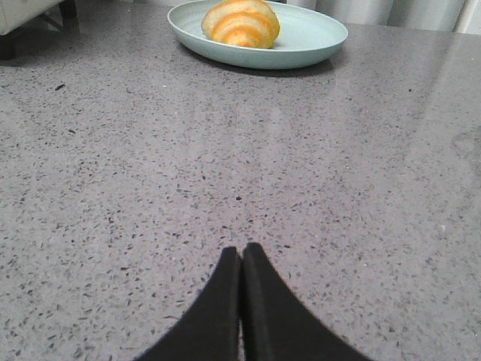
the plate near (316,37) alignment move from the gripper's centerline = 9 centimeters to the right; 7 centimeters up
